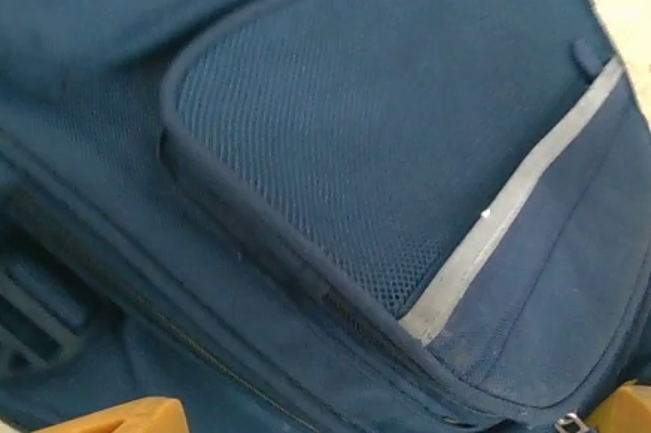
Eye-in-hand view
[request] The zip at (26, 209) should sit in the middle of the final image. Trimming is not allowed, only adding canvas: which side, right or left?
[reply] left
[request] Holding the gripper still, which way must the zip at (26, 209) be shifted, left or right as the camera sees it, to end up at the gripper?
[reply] right
